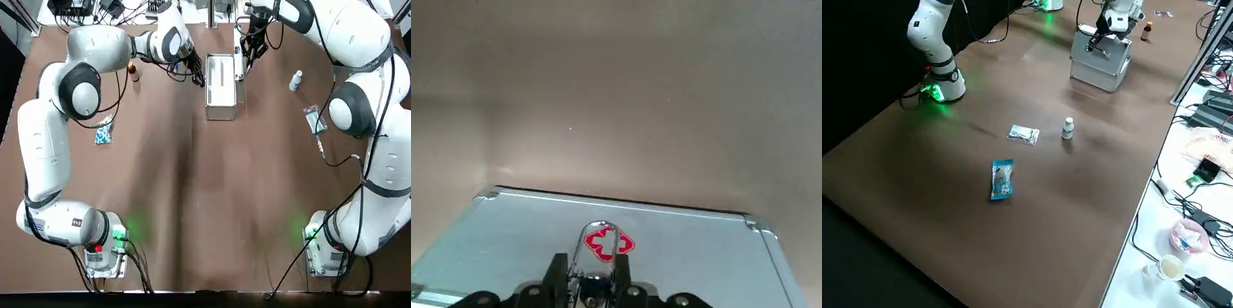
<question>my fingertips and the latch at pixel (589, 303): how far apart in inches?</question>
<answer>approximately 0.8 inches</answer>
